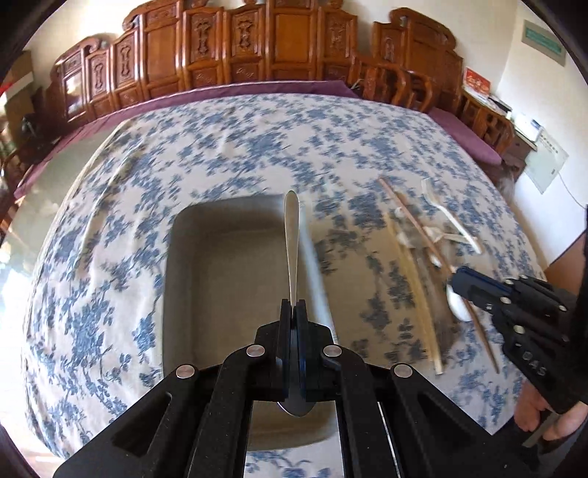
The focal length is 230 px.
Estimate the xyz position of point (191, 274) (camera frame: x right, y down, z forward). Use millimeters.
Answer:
(-106, 25, 216)

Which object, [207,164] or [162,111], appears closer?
[207,164]

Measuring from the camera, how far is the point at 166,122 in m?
0.42

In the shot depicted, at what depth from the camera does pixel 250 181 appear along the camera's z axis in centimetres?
30.2

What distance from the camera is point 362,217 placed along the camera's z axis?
278mm

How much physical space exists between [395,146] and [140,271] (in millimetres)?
487

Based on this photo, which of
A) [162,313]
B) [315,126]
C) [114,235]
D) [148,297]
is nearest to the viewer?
[162,313]

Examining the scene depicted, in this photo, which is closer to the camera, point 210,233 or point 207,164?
point 210,233

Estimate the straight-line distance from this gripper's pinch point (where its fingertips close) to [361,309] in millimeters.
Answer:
109

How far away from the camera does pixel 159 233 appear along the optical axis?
0.25 m

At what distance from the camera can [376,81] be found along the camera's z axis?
28.52 inches

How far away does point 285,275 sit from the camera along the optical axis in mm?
225

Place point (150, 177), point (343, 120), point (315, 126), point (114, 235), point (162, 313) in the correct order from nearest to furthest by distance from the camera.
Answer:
1. point (162, 313)
2. point (114, 235)
3. point (150, 177)
4. point (315, 126)
5. point (343, 120)

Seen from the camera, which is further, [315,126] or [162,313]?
[315,126]

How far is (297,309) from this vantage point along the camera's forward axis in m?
0.11

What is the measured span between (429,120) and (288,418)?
830 mm

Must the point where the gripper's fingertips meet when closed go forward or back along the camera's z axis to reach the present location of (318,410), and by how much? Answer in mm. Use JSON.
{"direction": "forward", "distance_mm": 25}

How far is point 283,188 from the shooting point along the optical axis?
0.30 metres

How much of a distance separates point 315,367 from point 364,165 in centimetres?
34.3

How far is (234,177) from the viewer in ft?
1.00

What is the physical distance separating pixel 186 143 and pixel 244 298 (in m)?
0.33

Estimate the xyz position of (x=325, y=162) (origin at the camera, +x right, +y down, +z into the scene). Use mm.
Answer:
(50, -139, 338)

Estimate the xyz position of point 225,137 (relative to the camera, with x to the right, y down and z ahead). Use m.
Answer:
(-0.128, -0.210, 0.370)

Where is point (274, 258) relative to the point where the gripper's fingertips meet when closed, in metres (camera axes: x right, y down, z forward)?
(-0.020, -0.026, 0.104)

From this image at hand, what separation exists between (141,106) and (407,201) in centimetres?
129.3

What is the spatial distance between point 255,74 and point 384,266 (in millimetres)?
1194

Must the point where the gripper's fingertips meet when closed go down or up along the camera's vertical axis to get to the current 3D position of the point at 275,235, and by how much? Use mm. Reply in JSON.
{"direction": "up", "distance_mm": 51}
